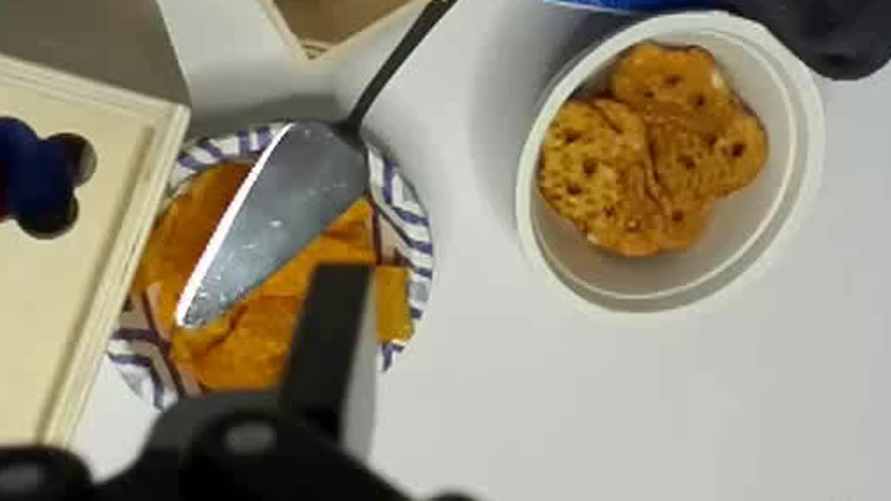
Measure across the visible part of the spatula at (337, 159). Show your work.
True size ~ 4.1 cm
Edge pixels: (303, 122), (365, 189)
Apparent size = sqrt((365 - 303)**2 + (189 - 122)**2) = 91 px
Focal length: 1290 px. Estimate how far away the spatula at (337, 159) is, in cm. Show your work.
Distance = focal length * true size / apparent size = 1290 * 4.1 / 91 = 58.1 cm
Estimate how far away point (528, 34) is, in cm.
59.8
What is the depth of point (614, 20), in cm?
60.9
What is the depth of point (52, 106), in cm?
39.4
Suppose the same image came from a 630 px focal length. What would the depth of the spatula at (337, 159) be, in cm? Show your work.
Distance = focal length * true size / apparent size = 630 * 4.1 / 91 = 28.4 cm
